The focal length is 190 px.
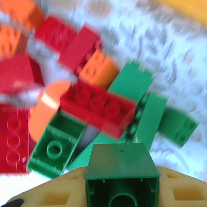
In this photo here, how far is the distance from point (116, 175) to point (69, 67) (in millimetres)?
131

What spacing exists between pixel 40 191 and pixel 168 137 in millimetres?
141

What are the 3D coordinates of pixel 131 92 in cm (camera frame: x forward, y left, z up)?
(17.9, -2.7, 1.0)

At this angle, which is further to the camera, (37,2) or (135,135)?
(37,2)

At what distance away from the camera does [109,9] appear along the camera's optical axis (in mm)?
218

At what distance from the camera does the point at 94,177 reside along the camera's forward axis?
72mm

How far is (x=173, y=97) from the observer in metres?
0.210

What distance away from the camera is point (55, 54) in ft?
0.704

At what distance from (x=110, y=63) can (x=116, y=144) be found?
103 mm

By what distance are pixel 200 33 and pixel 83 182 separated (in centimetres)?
22.1

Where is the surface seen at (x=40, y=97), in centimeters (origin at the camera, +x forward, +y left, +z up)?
(18.0, 5.8, 0.5)

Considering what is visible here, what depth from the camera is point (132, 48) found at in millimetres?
215

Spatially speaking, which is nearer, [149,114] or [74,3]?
[149,114]

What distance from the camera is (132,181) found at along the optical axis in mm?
84

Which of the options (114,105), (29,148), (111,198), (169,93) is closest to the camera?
(111,198)

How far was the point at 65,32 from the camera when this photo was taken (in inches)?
7.70

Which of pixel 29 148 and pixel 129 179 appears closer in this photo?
pixel 129 179

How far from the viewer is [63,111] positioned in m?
0.182

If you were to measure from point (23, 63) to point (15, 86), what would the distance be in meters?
0.023

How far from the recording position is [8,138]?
0.187m

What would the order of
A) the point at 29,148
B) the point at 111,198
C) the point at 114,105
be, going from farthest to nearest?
the point at 29,148 → the point at 114,105 → the point at 111,198

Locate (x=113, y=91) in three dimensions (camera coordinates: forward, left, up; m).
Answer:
(0.178, -0.010, 0.011)

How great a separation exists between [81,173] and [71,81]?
142mm
